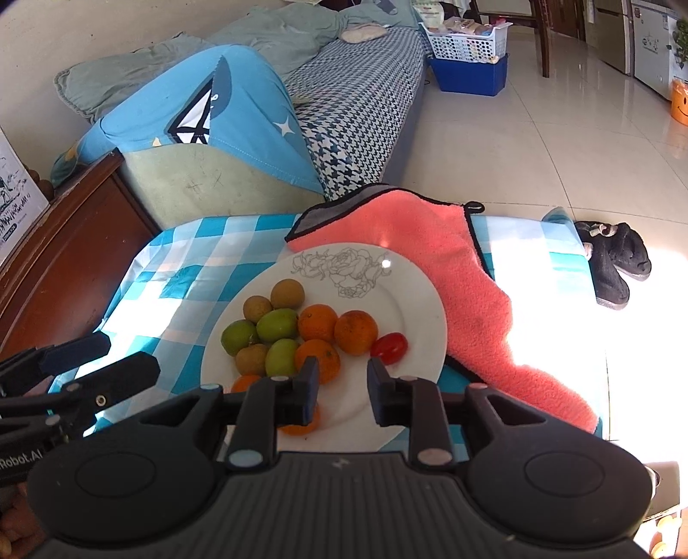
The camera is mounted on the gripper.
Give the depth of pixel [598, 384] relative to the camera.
Approx. 16.7 centimetres.

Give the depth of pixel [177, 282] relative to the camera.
Approx. 38.5 centimetres.

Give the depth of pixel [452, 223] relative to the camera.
Approx. 29.1 centimetres.

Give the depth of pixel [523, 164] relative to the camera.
Approx. 85.8 centimetres.

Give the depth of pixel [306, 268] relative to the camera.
Approx. 30.3 centimetres.

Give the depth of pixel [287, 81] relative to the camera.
Approx. 86.1 centimetres.

